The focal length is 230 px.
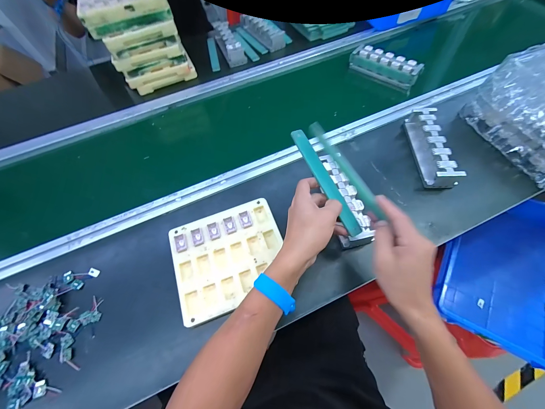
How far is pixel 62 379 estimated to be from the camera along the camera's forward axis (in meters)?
0.370

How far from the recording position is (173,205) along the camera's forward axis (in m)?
0.510

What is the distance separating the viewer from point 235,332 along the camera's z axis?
0.274 m

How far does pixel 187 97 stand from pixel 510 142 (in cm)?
81.0

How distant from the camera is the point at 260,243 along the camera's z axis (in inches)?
16.95

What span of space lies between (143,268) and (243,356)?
296 millimetres

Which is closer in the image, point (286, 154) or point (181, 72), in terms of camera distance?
point (286, 154)

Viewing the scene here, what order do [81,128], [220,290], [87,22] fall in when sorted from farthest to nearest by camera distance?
1. [81,128]
2. [87,22]
3. [220,290]

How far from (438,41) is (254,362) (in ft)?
4.348

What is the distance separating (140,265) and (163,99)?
491mm

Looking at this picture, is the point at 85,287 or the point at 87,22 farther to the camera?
the point at 87,22

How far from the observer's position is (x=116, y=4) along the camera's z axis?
544mm

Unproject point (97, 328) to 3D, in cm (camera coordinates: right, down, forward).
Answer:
(-30.1, 21.3, 39.9)

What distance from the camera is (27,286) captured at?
440 mm

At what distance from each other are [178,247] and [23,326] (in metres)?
0.281

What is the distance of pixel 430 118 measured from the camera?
20.58 inches

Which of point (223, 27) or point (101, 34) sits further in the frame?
point (223, 27)

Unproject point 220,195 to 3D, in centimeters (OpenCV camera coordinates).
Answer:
(-11.4, -2.1, 51.3)

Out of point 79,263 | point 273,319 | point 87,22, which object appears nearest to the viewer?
point 273,319

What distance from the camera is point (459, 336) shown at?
0.634 m

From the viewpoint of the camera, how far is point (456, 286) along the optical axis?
625 millimetres

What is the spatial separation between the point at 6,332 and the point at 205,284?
1.139 feet

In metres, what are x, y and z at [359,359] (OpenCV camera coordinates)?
(0.176, 0.312, 0.467)
